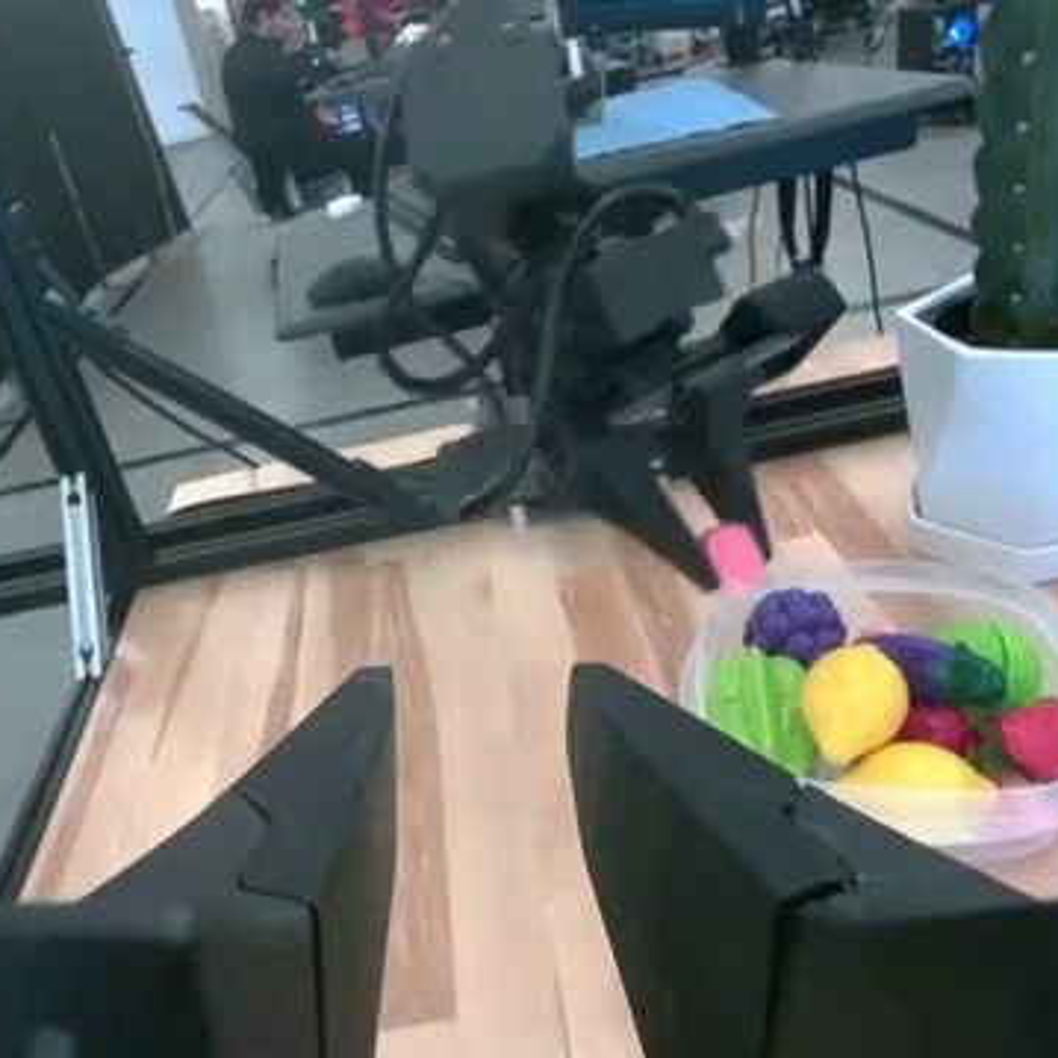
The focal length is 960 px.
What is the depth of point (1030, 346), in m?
0.500
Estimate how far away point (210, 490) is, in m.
0.861
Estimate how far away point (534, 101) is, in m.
0.340
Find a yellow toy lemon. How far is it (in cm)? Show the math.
Position in the image: (856, 702)
Edges: (830, 652), (877, 747)
Apparent size = √((877 - 830)² + (747 - 652)²) = 106 px
Actual size ≈ 4.5 cm
Depth = focal length · actual size / apparent size = 960 · 4.5 / 106 = 40.8 cm
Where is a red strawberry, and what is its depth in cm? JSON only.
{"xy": [1047, 726], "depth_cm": 38.2}
